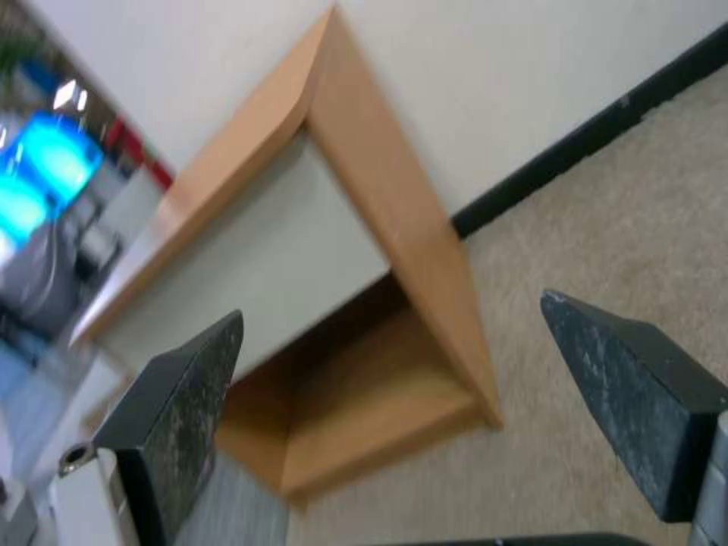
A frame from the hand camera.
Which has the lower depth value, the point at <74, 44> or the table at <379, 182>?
Between the table at <379, 182> and the point at <74, 44>, the nearer to the camera turns out to be the table at <379, 182>.

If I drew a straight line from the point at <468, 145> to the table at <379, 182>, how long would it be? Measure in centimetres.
Between the point at <468, 145> and the table at <379, 182>, the distance is 35.1 centimetres.

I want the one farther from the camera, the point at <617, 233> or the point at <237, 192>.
Measured from the camera, the farther of the point at <617, 233> and the point at <237, 192> is the point at <617, 233>.

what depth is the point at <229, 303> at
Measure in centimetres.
From where the picture was taken, the point at <229, 303> is about 43.6 centimetres away.

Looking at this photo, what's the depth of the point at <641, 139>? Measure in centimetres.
The point at <641, 139> appears at a camera distance of 66.1 centimetres.

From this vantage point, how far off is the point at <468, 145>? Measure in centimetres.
The point at <468, 145> is at a depth of 70.9 centimetres.

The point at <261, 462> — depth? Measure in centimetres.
The picture puts the point at <261, 462> at a depth of 63.1 centimetres.

